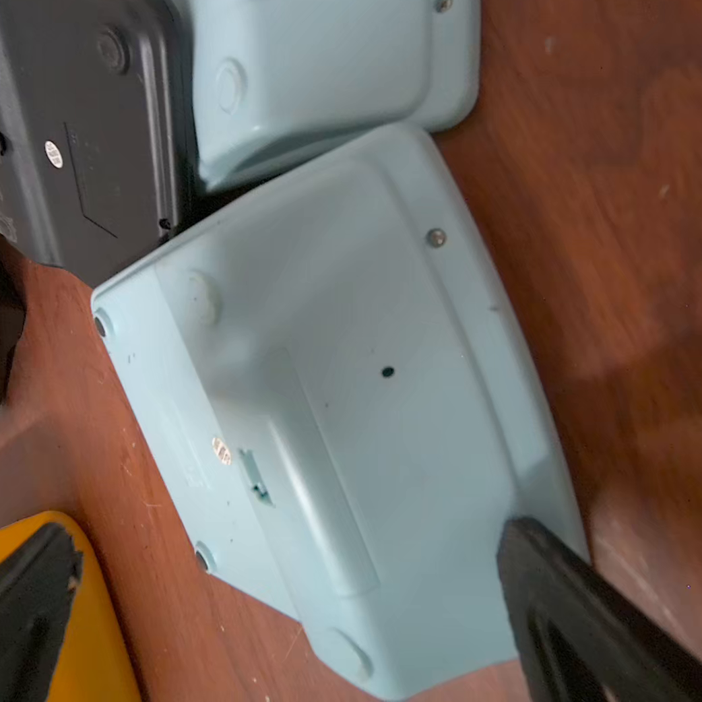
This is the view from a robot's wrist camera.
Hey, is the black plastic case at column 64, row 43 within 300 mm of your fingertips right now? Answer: yes
